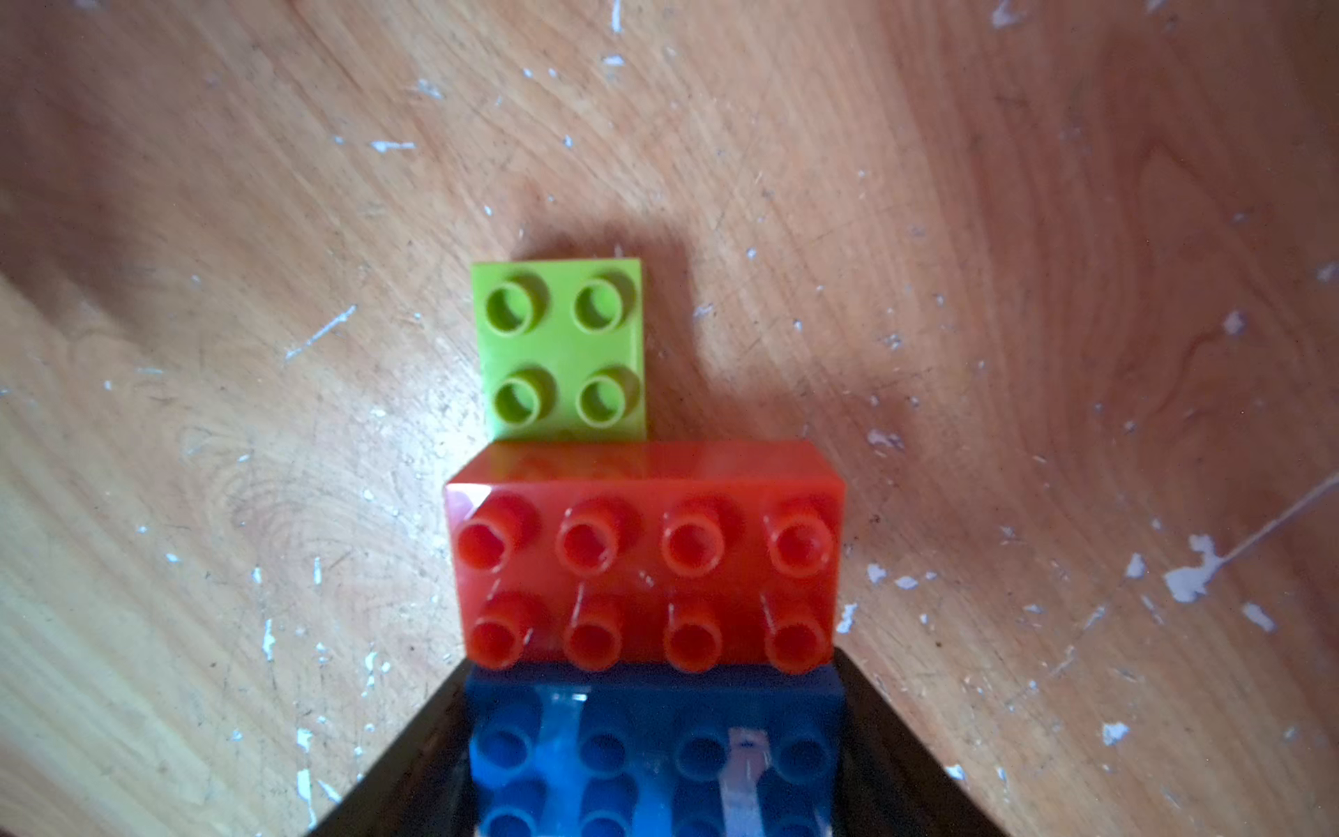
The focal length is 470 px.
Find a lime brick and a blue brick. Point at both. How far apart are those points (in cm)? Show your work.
Lime brick: at (555, 312), depth ≈ 8.5 cm
Blue brick: at (574, 782), depth ≈ 7.2 cm
Gap across the image ≈ 7.0 cm
Depth gap = 8.5 - 7.2 = 1.3 cm
Distance = sqrt(gap across the image^2 + depth gap^2) = sqrt(7.0^2 + 1.3^2) = 7.1 cm
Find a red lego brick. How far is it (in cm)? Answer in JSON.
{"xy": [630, 550], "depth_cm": 7.3}
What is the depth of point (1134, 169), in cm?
9.5
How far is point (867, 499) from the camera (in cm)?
11.3
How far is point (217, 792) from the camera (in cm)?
14.2
